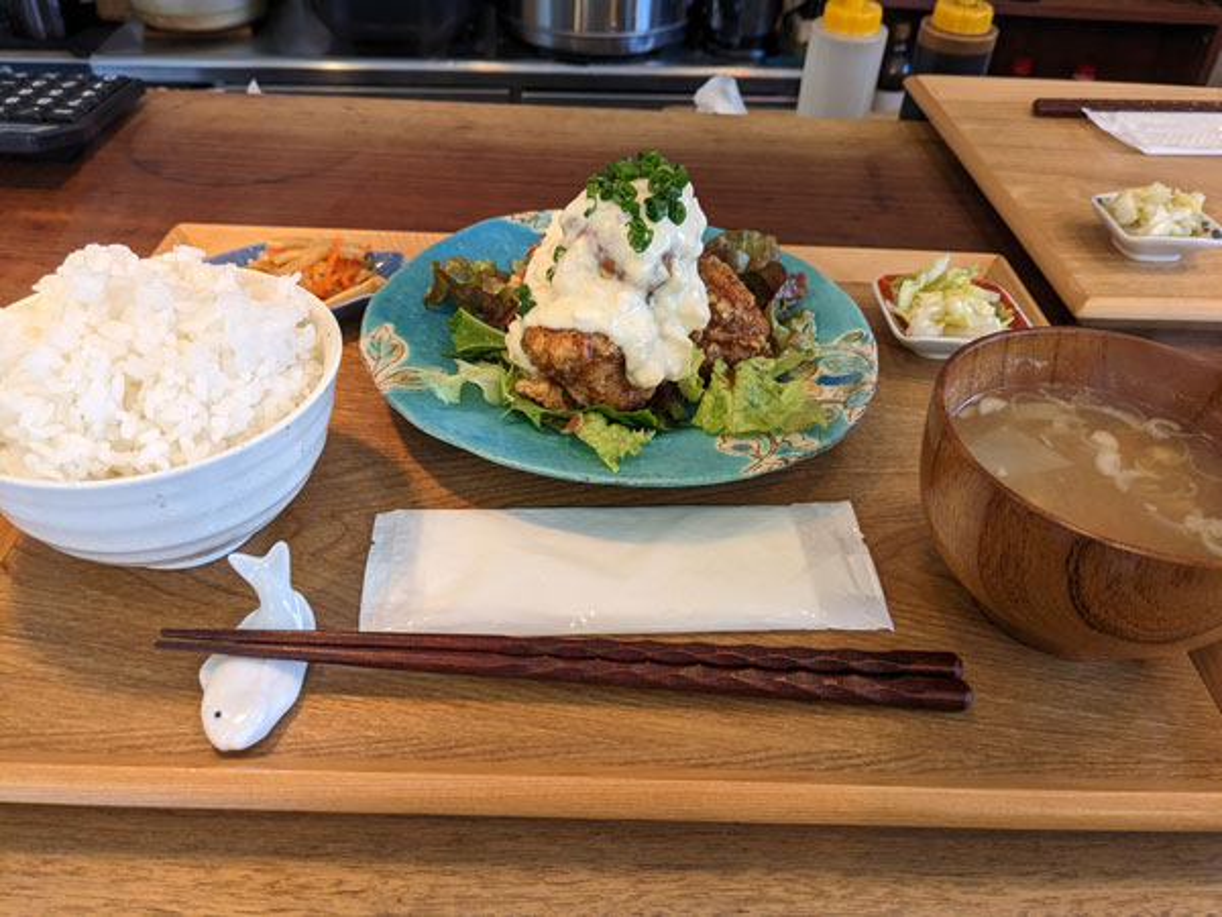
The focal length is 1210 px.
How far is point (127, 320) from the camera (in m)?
0.356
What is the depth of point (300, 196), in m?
0.626
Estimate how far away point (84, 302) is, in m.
0.352
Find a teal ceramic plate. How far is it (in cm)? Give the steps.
Location: (569, 457)
Opposite edges: (361, 347), (862, 412)
Size in the image = √((862 − 361)² + (412 − 347)²) = 505 px
True size ≈ 17.4 cm
Distance from the camera = focal length × true size / size in the image = 1210 × 17.4 / 505 = 41.7 cm
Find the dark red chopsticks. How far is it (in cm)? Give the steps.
Location: (622, 665)
Opposite edges: (163, 634), (970, 689)
Size in the image = √((970 − 163)² + (689 − 634)²) = 809 px
True size ≈ 22.9 cm
Distance from the camera = focal length × true size / size in the image = 1210 × 22.9 / 809 = 34.3 cm
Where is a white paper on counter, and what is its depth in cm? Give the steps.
Location: (622, 569)
Opposite edges: (365, 573), (870, 569)
Size in the image = √((870 − 365)² + (573 − 569)²) = 505 px
True size ≈ 15.6 cm
Distance from the camera = focal length × true size / size in the image = 1210 × 15.6 / 505 = 37.4 cm
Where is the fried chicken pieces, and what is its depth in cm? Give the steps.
Location: (603, 357)
Opposite edges: (516, 388), (760, 310)
Size in the image = √((760 − 516)² + (388 − 310)²) = 256 px
True size ≈ 9.1 cm
Distance from the camera = focal length × true size / size in the image = 1210 × 9.1 / 256 = 43.0 cm
